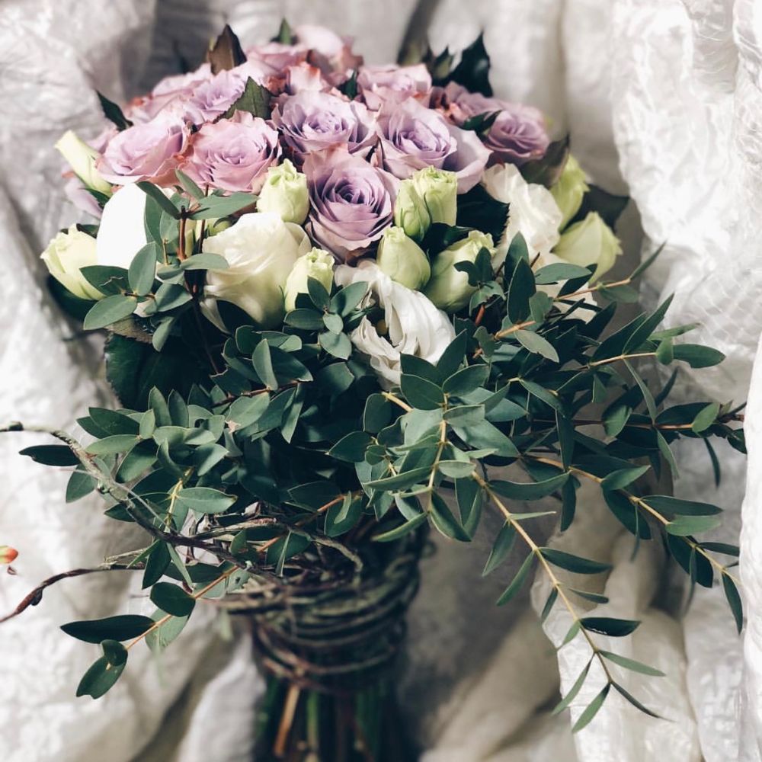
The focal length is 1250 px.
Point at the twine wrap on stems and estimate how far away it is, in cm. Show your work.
Location: (331, 622)
Edge pixels: (254, 644), (414, 595)
Apparent span = sqrt((414 - 254)^2 + (644 - 595)^2) = 167 px
Actual span: about 9.8 cm
Distance = focal length * actual span / apparent span = 1250 * 9.8 / 167 = 73.4 cm
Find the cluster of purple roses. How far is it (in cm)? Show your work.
Location: (317, 133)
Edge pixels: (104, 133), (545, 136)
Apparent span = sqrt((545 - 104)^2 + (136 - 133)^2) = 441 px
Actual span: about 22.2 cm
Distance = focal length * actual span / apparent span = 1250 * 22.2 / 441 = 62.9 cm
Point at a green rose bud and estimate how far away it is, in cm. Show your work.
Location: (453, 279)
Edge pixels: (437, 306), (478, 230)
Apparent span = sqrt((478 - 437)^2 + (306 - 230)^2) = 86 px
Actual span: about 4.2 cm
Distance = focal length * actual span / apparent span = 1250 * 4.2 / 86 = 61.0 cm
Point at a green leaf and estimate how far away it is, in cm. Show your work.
Location: (108, 628)
Edge pixels: (64, 632), (152, 623)
Apparent span = sqrt((152 - 64)^2 + (632 - 623)^2) = 88 px
Actual span: about 4.1 cm
Distance = focal length * actual span / apparent span = 1250 * 4.1 / 88 = 58.2 cm
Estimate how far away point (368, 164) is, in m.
0.610
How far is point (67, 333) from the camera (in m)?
0.730
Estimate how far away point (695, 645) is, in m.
0.689
